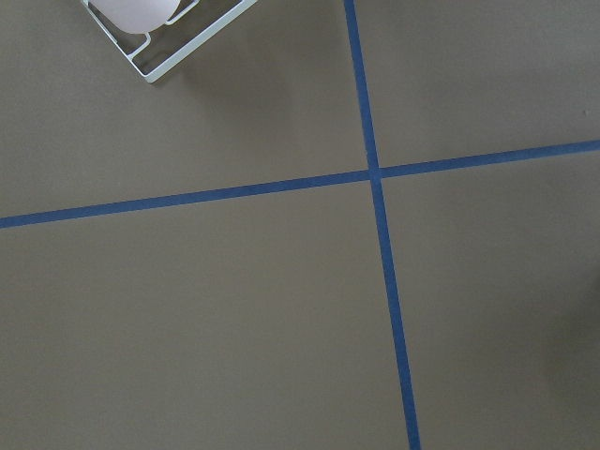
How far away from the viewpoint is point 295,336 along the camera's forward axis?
39.5 centimetres

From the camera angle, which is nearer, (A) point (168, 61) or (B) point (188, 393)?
(B) point (188, 393)

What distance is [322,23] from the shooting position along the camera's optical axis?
1.400 ft

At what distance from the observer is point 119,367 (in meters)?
0.397

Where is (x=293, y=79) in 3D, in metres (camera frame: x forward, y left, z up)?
(0.421, 0.006, 0.143)

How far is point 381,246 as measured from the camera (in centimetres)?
40.1

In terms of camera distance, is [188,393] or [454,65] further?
[454,65]

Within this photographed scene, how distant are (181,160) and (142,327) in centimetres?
16.0

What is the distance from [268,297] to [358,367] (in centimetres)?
10.2

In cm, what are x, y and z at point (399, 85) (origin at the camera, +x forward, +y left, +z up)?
(41.7, -9.5, 13.6)

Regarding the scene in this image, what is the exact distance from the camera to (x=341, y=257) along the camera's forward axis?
1.316ft

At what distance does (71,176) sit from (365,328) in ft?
1.024

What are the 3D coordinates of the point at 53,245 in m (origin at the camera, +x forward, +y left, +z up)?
(0.411, 0.233, -0.017)

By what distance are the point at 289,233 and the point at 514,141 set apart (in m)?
0.228

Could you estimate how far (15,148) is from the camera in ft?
1.389

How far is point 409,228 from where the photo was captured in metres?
0.402

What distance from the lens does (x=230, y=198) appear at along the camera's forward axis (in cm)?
41.1

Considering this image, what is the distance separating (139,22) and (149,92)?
92 mm

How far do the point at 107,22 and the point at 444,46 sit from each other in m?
0.331

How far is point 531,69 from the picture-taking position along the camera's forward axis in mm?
415
